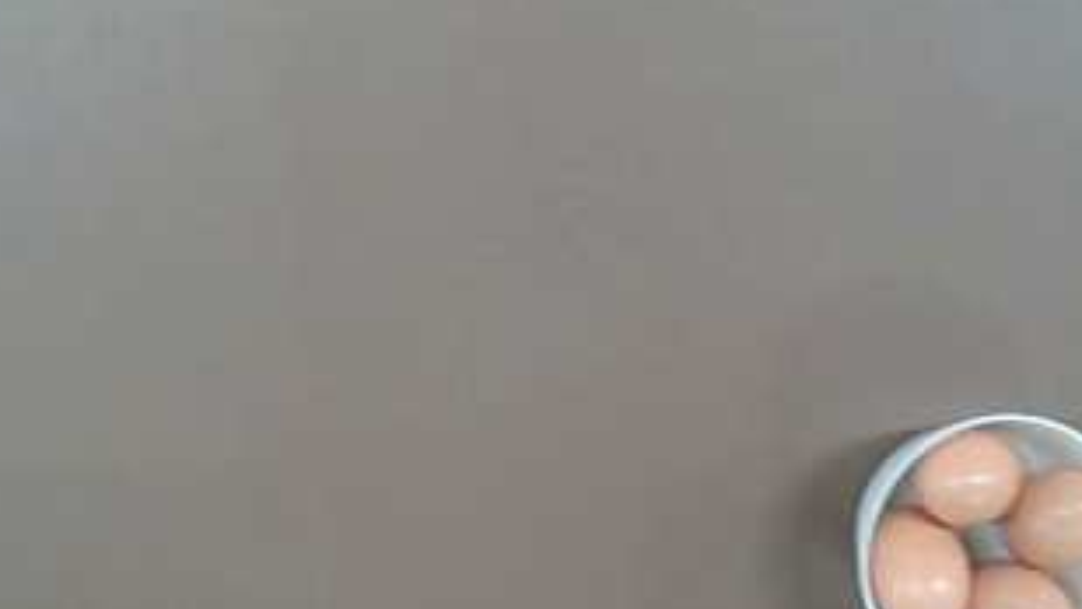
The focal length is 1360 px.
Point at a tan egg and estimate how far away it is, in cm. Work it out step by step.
Location: (919, 568)
Edges: (873, 574), (968, 574)
Span in the image = 968 − 873 = 95 px
Real span ≈ 3.8 cm
Depth = focal length × real span / span in the image = 1360 × 3.8 / 95 = 54.4 cm
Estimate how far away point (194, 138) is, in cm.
56.0
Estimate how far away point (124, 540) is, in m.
0.582
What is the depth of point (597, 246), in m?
0.574
